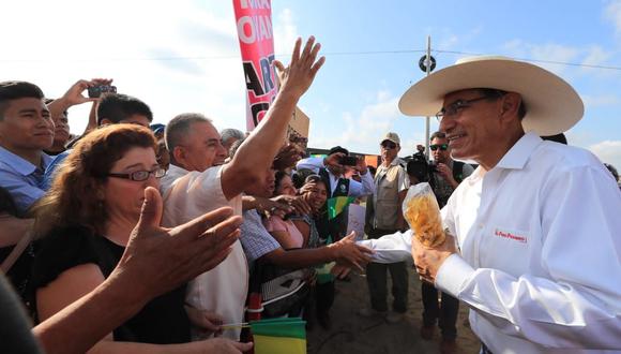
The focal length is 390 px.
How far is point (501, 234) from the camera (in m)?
0.942
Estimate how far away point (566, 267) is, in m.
0.783
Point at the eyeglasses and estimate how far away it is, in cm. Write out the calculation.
Pixel: (140, 175)
Edges: (109, 176), (165, 173)
Apparent size = sqrt((165 - 109)^2 + (176 - 173)^2) = 56 px
Actual size: about 12.2 cm
Distance from the camera = focal length * actual size / apparent size = 390 * 12.2 / 56 = 85.0 cm
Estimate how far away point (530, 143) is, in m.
0.992
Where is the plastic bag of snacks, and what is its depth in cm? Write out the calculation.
Pixel: (424, 215)
Edges: (414, 186), (434, 246)
Apparent size = sqrt((434 - 414)^2 + (246 - 186)^2) = 63 px
Actual size: about 15.9 cm
Distance from the camera = focal length * actual size / apparent size = 390 * 15.9 / 63 = 98.4 cm
